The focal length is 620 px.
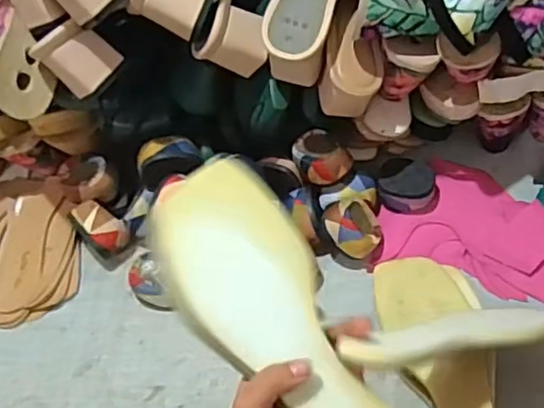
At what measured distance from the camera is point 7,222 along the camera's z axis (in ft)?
2.517

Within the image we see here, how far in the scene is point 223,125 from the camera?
703 millimetres

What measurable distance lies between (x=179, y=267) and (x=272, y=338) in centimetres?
7.4

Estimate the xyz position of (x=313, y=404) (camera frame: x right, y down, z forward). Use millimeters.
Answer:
(29, 128, 398)

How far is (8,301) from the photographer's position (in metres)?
0.720

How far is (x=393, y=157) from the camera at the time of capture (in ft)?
2.280

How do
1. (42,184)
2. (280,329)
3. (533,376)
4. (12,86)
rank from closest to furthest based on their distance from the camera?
1. (280,329)
2. (533,376)
3. (12,86)
4. (42,184)

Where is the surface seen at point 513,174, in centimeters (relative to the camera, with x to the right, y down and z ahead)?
(27.3, -3.3, 66.7)

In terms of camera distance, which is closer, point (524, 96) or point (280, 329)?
point (280, 329)

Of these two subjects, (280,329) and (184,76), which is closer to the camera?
(280,329)

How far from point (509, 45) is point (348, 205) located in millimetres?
216

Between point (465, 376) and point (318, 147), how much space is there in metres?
0.274

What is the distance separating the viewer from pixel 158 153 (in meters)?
0.667

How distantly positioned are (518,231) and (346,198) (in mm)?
182

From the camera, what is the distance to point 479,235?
0.627 m

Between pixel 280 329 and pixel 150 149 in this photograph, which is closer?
pixel 280 329

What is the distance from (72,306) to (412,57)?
0.439 meters

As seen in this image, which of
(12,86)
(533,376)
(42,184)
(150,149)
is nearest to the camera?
(533,376)

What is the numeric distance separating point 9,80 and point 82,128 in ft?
0.376

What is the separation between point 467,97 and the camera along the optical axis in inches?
23.48

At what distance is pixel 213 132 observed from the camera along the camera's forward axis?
2.358ft

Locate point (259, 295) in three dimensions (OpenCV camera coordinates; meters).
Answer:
(-0.005, 0.058, 0.405)

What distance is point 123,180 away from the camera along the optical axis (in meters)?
0.747
